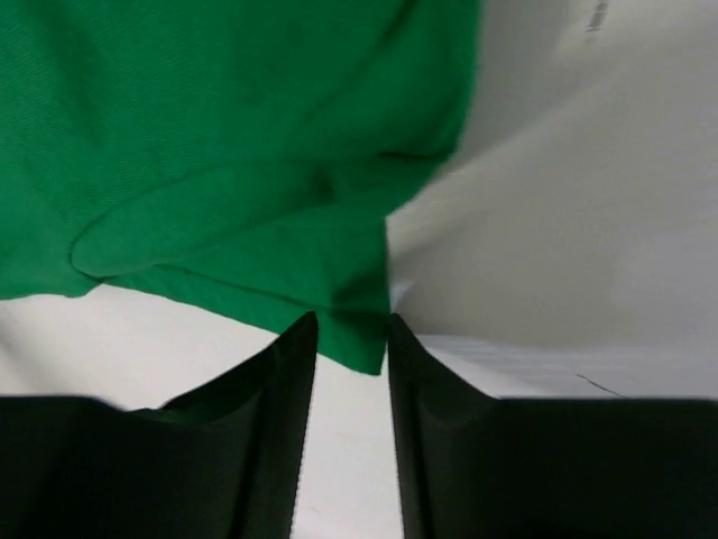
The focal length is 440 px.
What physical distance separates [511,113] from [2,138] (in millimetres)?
208

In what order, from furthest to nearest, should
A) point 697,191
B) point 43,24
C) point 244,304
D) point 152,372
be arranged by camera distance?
point 152,372 > point 244,304 > point 43,24 > point 697,191

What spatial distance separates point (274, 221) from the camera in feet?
0.473

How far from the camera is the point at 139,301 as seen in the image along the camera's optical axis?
0.228 meters

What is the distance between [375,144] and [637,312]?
7.8cm

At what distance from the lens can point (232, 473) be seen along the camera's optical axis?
0.062 meters

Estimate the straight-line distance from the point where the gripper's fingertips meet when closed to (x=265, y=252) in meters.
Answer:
0.040

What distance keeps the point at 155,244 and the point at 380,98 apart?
122 millimetres

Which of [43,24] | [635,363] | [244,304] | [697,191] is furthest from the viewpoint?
[244,304]

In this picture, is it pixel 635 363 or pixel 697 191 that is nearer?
pixel 697 191

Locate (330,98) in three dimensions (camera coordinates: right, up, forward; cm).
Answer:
(-1.0, 4.3, 11.1)

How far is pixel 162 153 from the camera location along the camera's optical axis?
0.495 feet

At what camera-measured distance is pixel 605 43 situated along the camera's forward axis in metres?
0.083

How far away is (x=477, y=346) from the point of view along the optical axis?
139mm

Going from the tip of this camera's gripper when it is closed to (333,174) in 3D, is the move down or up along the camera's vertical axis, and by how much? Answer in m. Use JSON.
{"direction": "up", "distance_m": 0.045}

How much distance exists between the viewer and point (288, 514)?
0.343 ft

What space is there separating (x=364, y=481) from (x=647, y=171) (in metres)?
0.195

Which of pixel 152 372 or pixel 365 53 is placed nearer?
pixel 365 53

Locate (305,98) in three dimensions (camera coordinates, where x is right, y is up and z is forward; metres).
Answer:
(-0.016, 0.044, 0.114)

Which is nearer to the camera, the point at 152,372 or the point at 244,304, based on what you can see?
the point at 244,304

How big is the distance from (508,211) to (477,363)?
0.183ft

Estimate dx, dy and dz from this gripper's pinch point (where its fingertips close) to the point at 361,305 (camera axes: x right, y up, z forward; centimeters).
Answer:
(0.3, 0.6, 0.1)

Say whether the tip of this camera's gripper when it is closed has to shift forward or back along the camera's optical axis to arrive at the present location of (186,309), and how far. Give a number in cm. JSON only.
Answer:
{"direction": "forward", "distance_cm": 6.1}

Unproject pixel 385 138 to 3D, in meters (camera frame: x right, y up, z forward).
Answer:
(0.004, 0.032, 0.111)

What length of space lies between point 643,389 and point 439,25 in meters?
0.108

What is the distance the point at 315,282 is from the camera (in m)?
0.153

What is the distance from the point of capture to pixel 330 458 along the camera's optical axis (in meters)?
0.226
